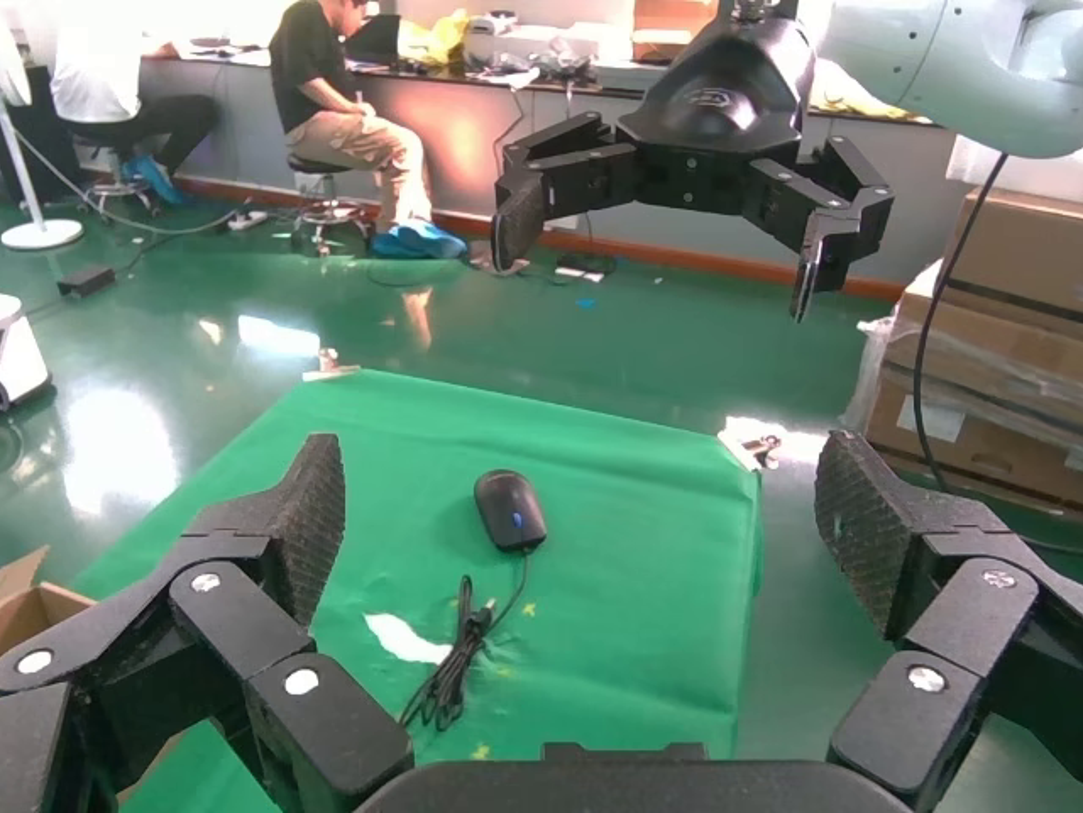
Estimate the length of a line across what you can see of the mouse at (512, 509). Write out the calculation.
Actual size ≈ 5.6 cm
Edges: (481, 520), (539, 501)
Size in pixels = √((539 - 481)² + (520 - 501)²) = 61 px
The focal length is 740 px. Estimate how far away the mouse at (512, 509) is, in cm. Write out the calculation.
Distance = focal length · actual size / size in pixels = 740 · 5.6 / 61 = 67.9 cm
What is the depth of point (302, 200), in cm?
351.0
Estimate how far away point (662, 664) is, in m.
0.564
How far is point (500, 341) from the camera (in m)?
2.497
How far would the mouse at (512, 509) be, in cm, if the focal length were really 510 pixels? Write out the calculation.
Distance = focal length · actual size / size in pixels = 510 · 5.6 / 61 = 46.8 cm
